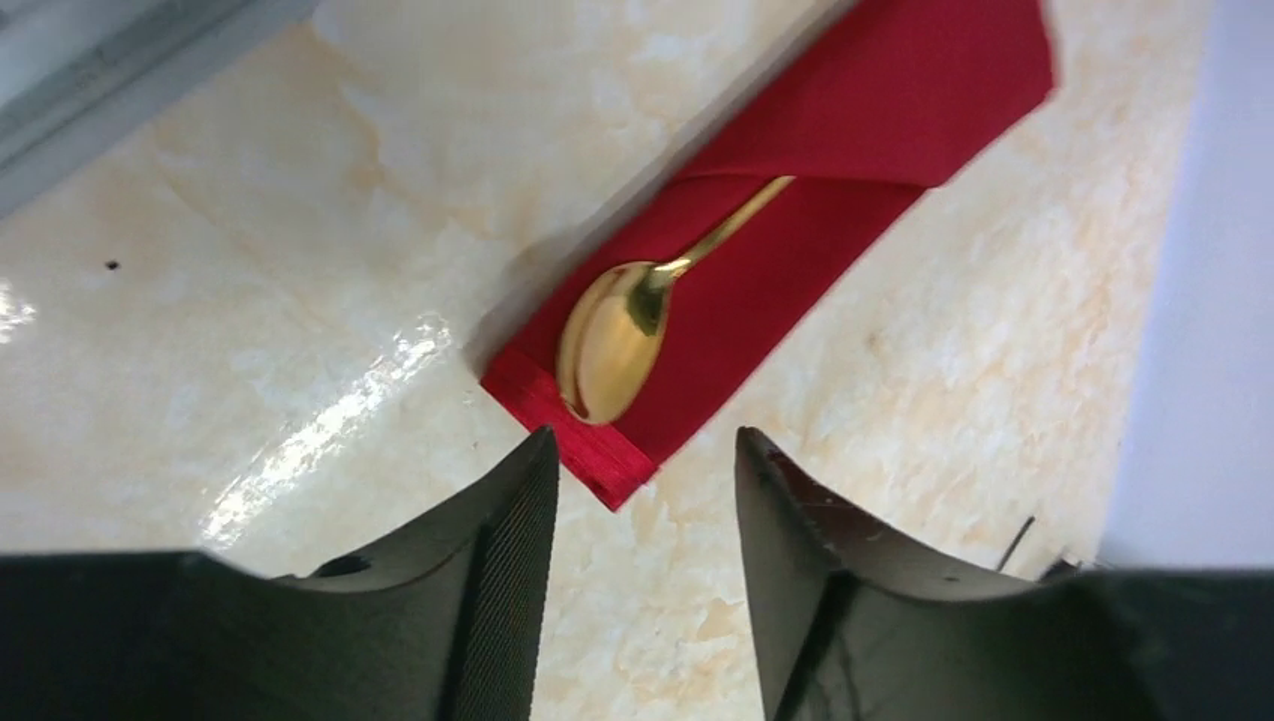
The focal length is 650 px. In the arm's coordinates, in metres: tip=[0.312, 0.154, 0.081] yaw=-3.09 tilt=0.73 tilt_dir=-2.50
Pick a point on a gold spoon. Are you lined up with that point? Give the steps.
Gold spoon: at (612, 337)
Where the gripper would land if lowered straight down: (540, 360)
Offset right in the image ≈ 0.020 m
Offset up in the image ≈ 0.004 m
Image right, in the arm's axes = (cos(yaw), sin(yaw)) = (cos(-3.09), sin(-3.09)) = (-0.999, -0.052)
Image up, in the arm's axes = (-sin(yaw), cos(yaw)) = (0.052, -0.999)
Move = offset right * image right + offset up * image up = 0.020 * (-0.999, -0.052) + 0.004 * (0.052, -0.999) = (-0.020, -0.005) m
New position = tip + move = (0.312, 0.154) + (-0.020, -0.005) = (0.292, 0.149) m
Distance to move = sqrt((-0.020)^2 + (-0.005)^2) = 0.021 m
Lined up (within 0.02 m)? 0.021 >= 0.02, so no
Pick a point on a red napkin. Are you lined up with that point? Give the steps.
Red napkin: at (926, 71)
Where the gripper would land if lowered straight down: (540, 360)
Offset right in the image ≈ 0.149 m
Offset up in the image ≈ 0.071 m
Image right, in the arm's axes = (cos(yaw), sin(yaw)) = (cos(-3.09), sin(-3.09)) = (-0.999, -0.052)
Image up, in the arm's axes = (-sin(yaw), cos(yaw)) = (0.052, -0.999)
Move = offset right * image right + offset up * image up = 0.149 * (-0.999, -0.052) + 0.071 * (0.052, -0.999) = (-0.145, -0.079) m
New position = tip + move = (0.312, 0.154) + (-0.145, -0.079) = (0.167, 0.075) m
Distance to move = sqrt((-0.145)^2 + (-0.079)^2) = 0.165 m
Lined up (within 0.02 m)? 0.165 >= 0.02, so no
